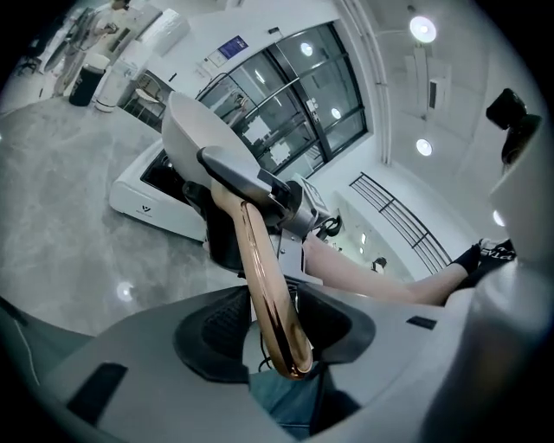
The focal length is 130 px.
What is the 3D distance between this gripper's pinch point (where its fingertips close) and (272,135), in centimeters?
330.4

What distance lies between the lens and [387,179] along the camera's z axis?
352.8 cm

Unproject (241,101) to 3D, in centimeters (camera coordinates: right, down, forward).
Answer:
(-54.3, -200.8, 170.5)

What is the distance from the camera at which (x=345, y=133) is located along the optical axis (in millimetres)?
3243

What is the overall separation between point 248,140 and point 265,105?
0.830 m

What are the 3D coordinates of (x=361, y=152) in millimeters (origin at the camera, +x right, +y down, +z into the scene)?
(2829, -2212, 3469)

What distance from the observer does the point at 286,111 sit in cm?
237.4

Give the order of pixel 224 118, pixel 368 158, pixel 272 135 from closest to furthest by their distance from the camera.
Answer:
1. pixel 224 118
2. pixel 272 135
3. pixel 368 158

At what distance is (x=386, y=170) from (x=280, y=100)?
4.206 metres

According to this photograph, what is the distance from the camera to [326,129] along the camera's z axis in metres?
2.990

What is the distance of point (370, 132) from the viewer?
3.184 meters

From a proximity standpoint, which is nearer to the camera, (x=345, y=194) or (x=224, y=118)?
(x=224, y=118)

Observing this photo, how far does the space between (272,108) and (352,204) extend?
3634 mm

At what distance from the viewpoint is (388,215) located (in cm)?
319.0

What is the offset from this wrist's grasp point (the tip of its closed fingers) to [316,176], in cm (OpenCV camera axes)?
(129.2, -142.7, 363.9)

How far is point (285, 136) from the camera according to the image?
2817 mm

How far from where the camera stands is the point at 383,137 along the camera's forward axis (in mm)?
3066

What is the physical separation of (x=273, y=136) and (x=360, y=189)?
3.366 meters

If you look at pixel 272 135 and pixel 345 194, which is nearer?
pixel 272 135

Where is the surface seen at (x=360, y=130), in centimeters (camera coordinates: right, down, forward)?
(281.4, -295.1, 326.5)

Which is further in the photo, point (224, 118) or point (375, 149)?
point (375, 149)

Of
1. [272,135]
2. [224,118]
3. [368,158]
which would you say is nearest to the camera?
[224,118]

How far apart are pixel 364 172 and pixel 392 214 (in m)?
1.864

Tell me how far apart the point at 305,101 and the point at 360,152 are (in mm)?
2459

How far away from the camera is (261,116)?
2319 mm

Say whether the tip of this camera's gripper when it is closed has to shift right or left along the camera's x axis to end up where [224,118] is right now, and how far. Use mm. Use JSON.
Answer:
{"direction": "left", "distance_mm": 842}
